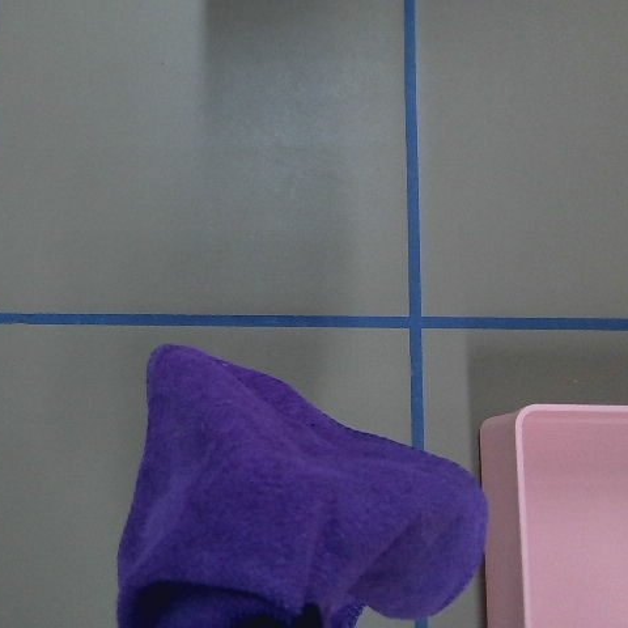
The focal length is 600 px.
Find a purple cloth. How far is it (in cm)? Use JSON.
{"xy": [228, 491], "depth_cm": 16.0}
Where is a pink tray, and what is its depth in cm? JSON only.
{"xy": [565, 471], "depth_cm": 47.9}
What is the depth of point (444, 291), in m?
0.514
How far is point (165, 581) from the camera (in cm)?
15.3
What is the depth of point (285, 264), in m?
0.528
